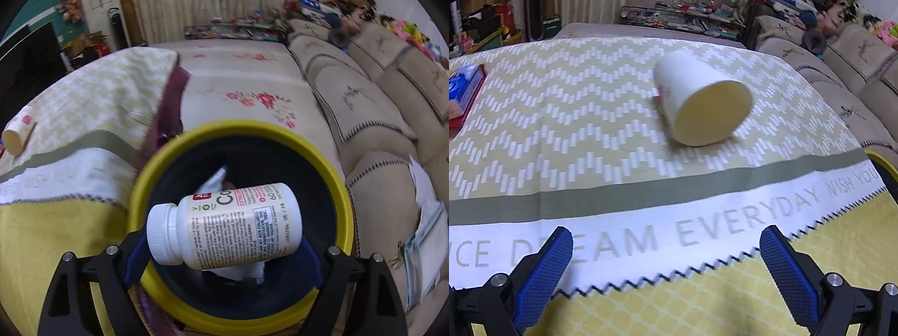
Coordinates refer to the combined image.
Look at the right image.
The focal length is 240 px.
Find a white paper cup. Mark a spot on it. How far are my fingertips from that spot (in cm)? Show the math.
Where the fingertips would meet: pixel (663, 227), depth: about 13.1 cm
White paper cup: pixel (703, 104), depth: about 17.4 cm
Forward = object depth - fingertip depth = 17.4 - 13.1 = 4.3 cm
Right of the fingertips: about 2.9 cm
Down from the fingertips: about -8.1 cm
Straight-line distance = sqrt(forward^2 + right^2 + down^2) = sqrt(4.3^2 + 2.9^2 + (-8.1)^2) = 9.6 cm
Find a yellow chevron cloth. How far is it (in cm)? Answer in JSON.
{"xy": [550, 128], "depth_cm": 19.2}
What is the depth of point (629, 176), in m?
0.17
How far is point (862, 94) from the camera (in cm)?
123.2
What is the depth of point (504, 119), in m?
0.19
